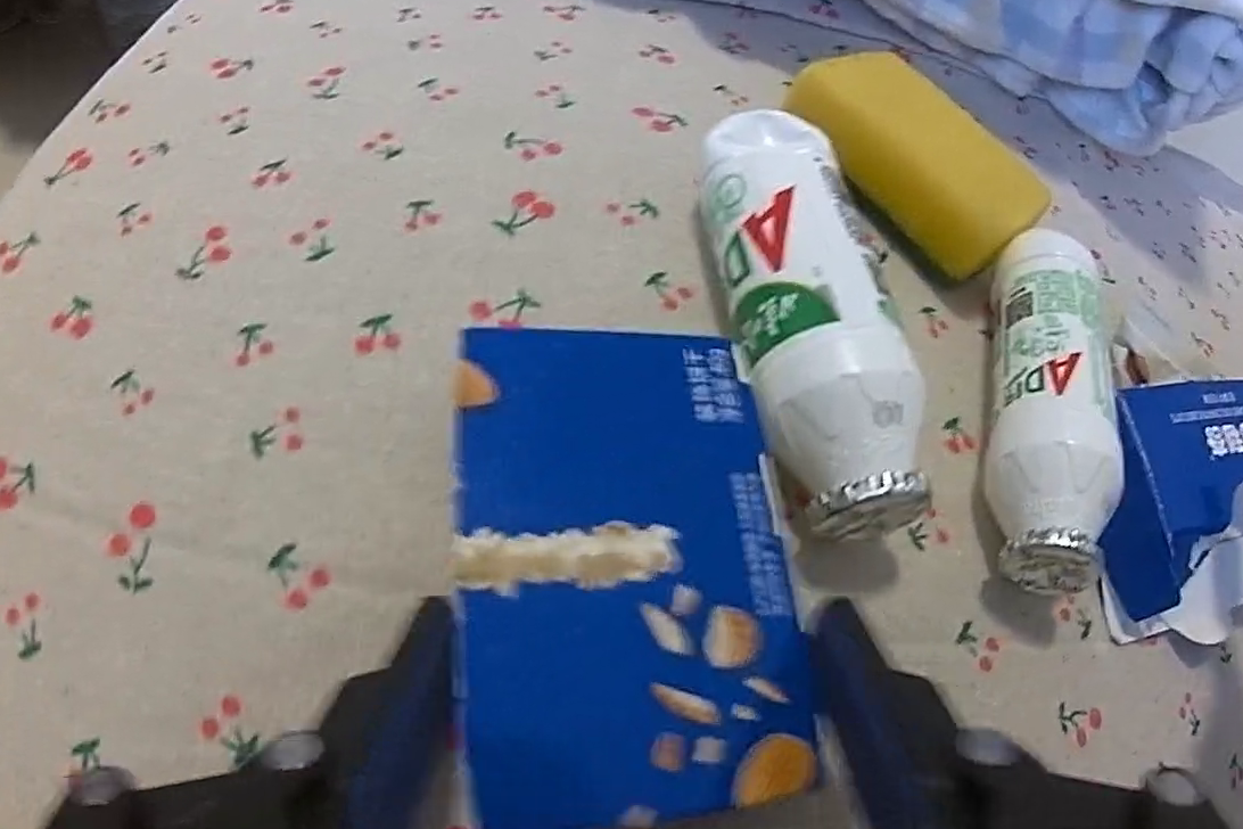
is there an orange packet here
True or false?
False.
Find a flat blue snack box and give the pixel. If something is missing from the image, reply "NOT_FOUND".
[620, 565]
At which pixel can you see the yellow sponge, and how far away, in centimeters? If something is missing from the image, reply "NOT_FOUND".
[916, 166], 19.0 cm
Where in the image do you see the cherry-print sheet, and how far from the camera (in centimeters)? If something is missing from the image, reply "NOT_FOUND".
[211, 405], 13.3 cm
